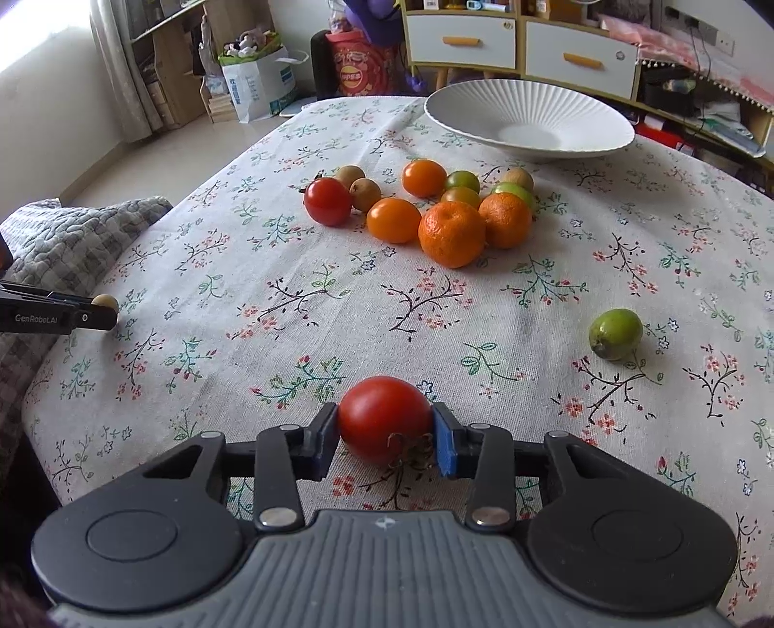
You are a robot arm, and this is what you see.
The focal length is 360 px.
### A gripper sweeps horizontally across the image from the right edge to the left edge. Which does it pass first, the orange fruit at <453, 232> or the green fruit at <617, 330>?
The green fruit

### Turn the picture upside down. Is the orange fruit at <453, 232> now to the left or right of the green fruit at <617, 330>?
Right

### Which fits the blank to make this false, farther from or closer to: 'the small brown round fruit at <366, 192> is ___ the camera than the green fruit at <617, 330>'?
Closer to

### Suppose the right side of the image were blacked out. Would the white ribbed bowl at <530, 119> be hidden?
Yes

